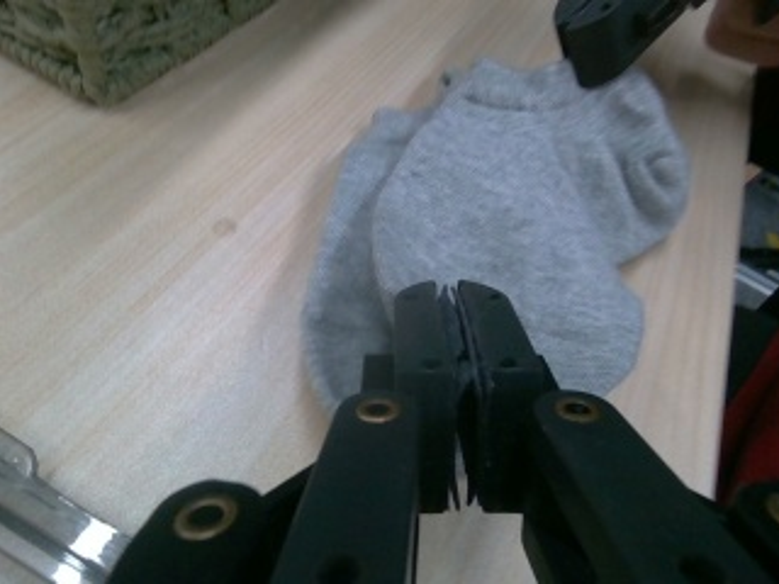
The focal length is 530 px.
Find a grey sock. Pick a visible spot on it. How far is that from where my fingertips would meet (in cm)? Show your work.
Where the fingertips would meet: at (442, 327), depth ≈ 11.4 cm
Grey sock: at (480, 217), depth ≈ 13.1 cm
Ahead = object depth - fingertip depth = 13.1 - 11.4 = 1.7 cm
Right of the fingertips ≈ 1.1 cm
Down from the fingertips ≈ -2.6 cm
Total distance = sqrt(ahead^2 + right^2 + down^2) = sqrt(1.7^2 + 1.1^2 + (-2.6)^2) = 3.3 cm
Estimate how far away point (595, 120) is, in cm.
17.0
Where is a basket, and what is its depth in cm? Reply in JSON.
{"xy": [101, 45], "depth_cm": 13.9}
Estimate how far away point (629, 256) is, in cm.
17.5
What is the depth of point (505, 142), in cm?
15.3
